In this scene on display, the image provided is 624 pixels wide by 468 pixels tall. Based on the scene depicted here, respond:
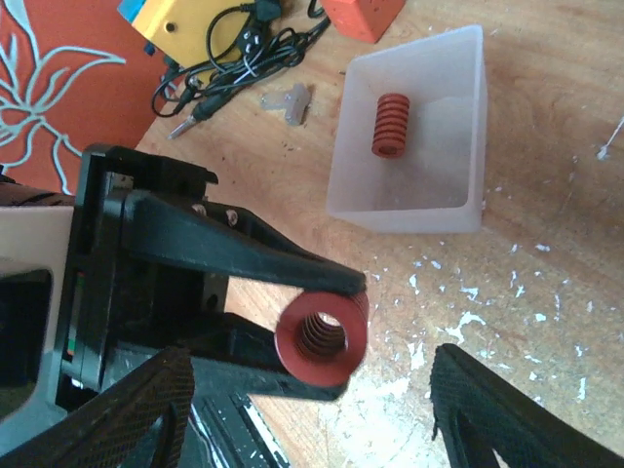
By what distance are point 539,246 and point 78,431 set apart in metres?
0.29

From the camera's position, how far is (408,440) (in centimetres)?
28.1

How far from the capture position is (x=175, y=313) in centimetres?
16.5

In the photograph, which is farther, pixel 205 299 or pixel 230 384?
pixel 205 299

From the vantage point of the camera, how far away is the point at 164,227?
0.404 feet

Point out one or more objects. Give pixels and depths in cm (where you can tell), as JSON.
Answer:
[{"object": "smaller red spring", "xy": [390, 124], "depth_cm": 34.0}, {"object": "orange cube", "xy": [361, 12]}, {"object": "clear bin", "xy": [414, 210]}]

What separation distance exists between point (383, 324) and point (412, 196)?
0.375 ft

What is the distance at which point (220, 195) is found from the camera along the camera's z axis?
1.578 feet

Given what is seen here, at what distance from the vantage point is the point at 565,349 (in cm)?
24.6

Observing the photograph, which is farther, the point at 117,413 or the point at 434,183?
the point at 434,183

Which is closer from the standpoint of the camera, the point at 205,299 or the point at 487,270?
the point at 205,299

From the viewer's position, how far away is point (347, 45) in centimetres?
43.6

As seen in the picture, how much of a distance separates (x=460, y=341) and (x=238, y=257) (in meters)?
0.22

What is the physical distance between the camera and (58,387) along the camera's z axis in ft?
0.45

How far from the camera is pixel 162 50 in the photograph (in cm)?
47.4

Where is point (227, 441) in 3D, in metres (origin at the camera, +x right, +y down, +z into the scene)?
(-0.079, 0.204, 0.367)

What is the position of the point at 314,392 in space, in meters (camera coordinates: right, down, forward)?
(0.002, 0.052, 0.123)

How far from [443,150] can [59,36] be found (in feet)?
1.83
